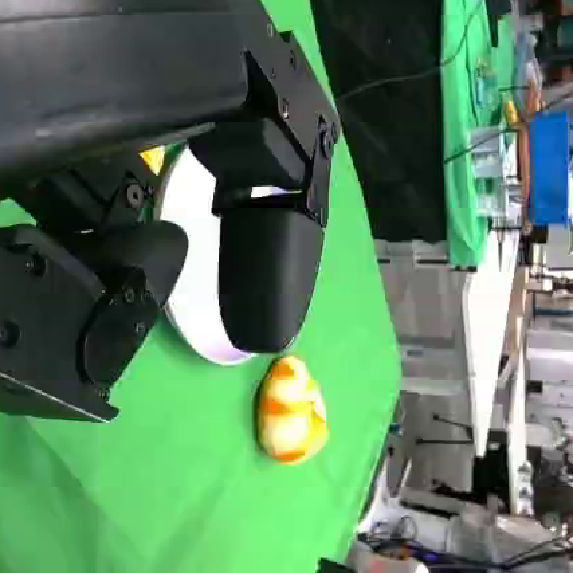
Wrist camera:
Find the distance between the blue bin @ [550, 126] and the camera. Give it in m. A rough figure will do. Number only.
1.06
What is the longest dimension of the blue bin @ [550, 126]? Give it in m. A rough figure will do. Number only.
0.23
